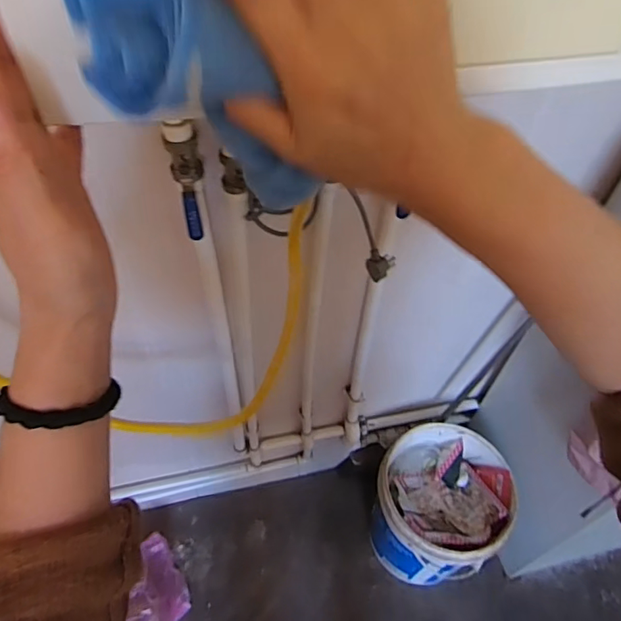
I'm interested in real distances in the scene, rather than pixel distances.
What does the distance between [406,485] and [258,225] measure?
823 mm

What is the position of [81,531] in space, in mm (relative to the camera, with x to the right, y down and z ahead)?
(-112, 108, 251)

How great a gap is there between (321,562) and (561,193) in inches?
52.30

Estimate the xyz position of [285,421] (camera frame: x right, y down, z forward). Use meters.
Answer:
(-0.059, 0.258, 1.191)

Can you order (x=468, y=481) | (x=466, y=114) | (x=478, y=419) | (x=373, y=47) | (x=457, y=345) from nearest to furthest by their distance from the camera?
(x=373, y=47) → (x=466, y=114) → (x=457, y=345) → (x=468, y=481) → (x=478, y=419)

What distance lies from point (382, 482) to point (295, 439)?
0.773ft

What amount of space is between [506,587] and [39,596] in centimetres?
142.6

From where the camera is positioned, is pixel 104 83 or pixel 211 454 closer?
pixel 104 83

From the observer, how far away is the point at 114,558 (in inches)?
10.40

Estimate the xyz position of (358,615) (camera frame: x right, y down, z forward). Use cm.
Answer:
(12.1, 76.3, 128.3)

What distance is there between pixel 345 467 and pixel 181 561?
50.2cm

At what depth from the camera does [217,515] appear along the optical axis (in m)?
1.440

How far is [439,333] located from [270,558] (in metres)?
0.775

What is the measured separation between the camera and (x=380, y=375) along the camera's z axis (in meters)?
1.195

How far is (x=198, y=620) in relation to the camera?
1268 millimetres

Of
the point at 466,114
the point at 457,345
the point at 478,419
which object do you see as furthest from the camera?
the point at 478,419

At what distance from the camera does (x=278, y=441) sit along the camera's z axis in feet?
4.122

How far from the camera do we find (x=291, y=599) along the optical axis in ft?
4.297

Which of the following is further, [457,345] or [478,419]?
[478,419]

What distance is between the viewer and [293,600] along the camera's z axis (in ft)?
4.289

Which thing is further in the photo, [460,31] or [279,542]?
[279,542]

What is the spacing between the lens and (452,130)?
223 mm

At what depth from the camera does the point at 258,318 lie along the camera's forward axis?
0.834 metres
